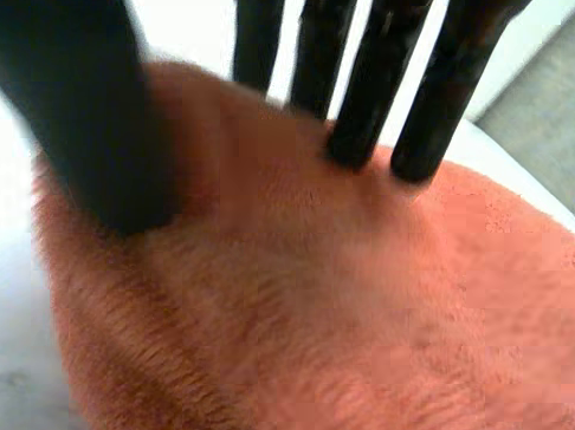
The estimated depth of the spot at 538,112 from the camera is 75.5 centimetres.
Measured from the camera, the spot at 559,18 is 73.5 centimetres away.
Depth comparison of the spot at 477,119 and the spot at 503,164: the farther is the spot at 477,119.
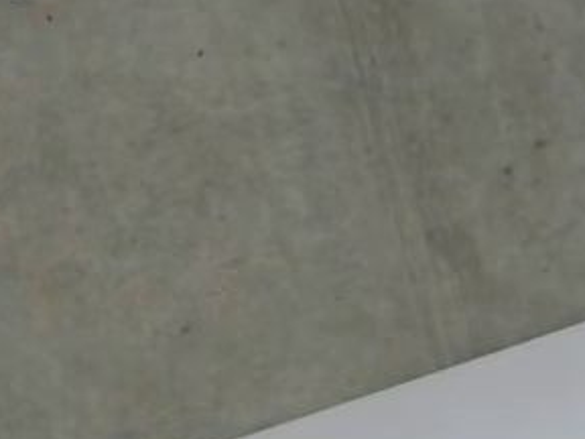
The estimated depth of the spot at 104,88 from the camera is 65.4 centimetres.
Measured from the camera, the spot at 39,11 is 64.4 centimetres away.
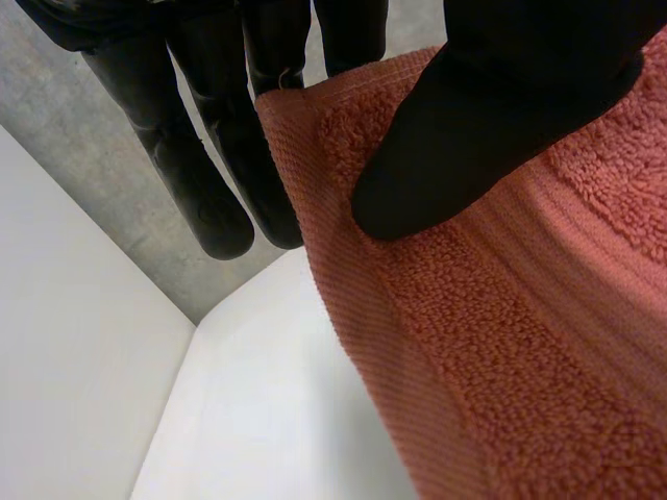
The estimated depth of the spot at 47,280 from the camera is 41.6 centimetres.
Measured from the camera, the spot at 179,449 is 35.9 centimetres away.
